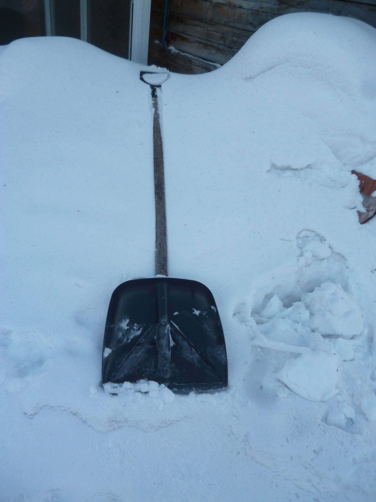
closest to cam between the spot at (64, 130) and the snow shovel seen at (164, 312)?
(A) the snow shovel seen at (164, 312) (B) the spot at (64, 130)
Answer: A
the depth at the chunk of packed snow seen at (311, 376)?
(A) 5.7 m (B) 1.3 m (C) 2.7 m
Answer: B
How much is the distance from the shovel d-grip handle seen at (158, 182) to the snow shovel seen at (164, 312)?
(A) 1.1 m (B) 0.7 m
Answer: B
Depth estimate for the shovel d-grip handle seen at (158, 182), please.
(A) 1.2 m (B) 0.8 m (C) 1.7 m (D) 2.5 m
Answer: C
